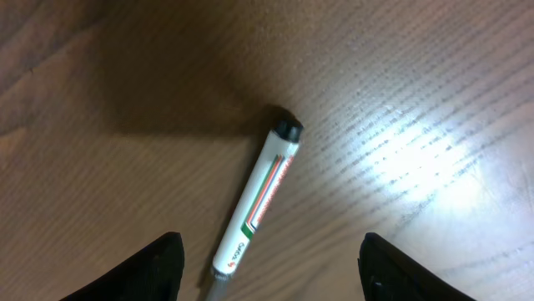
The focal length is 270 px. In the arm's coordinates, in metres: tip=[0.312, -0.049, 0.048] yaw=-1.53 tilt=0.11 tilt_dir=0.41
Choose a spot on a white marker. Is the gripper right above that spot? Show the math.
White marker: at (280, 146)
Spot straight below the gripper: (271, 187)
Error right in the image ≈ 0.004 m
Error up in the image ≈ 0.022 m
Image right, in the arm's axes = (cos(yaw), sin(yaw)) = (cos(-1.53), sin(-1.53)) = (0.041, -0.999)
Image up, in the arm's axes = (-sin(yaw), cos(yaw)) = (0.999, 0.041)
Move = error right × image right + error up × image up = 0.004 × (0.041, -0.999) + 0.022 × (0.999, 0.041) = (0.022, -0.003) m
Goal = tip + move = (0.312, -0.049) + (0.022, -0.003) = (0.334, -0.052) m
Distance to move = √(0.022² + (-0.003)²) = 0.022 m
Lined up (within 0.02 m)? 0.022 ≥ 0.02, so no
